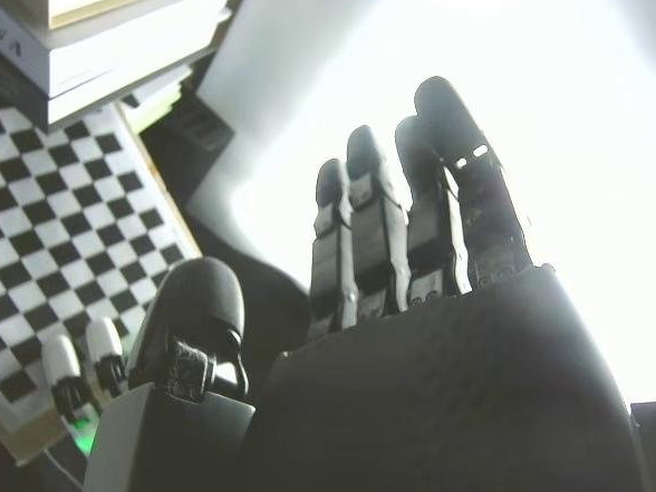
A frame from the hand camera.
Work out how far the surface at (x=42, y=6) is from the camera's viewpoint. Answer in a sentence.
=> It's 0.202 metres away.
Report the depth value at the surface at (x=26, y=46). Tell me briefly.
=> Roughly 0.211 metres.
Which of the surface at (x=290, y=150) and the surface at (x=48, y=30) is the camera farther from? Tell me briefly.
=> The surface at (x=290, y=150).
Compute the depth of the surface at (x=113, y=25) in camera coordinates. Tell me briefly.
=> 0.233 metres from the camera.
